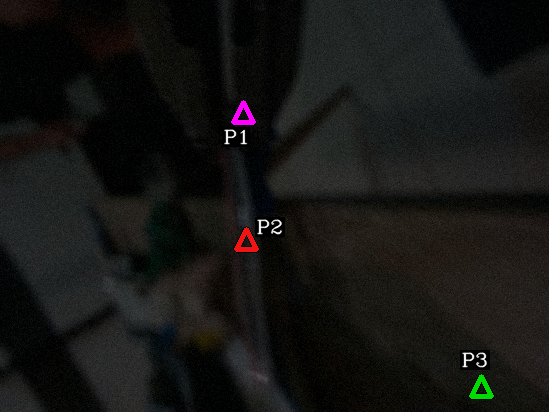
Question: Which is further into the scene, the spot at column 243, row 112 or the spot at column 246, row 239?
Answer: The spot at column 246, row 239 lies farther out.

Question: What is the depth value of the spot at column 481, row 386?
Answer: Depth: 111 mm.

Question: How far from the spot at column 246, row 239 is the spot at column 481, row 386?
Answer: It's about 89 mm.

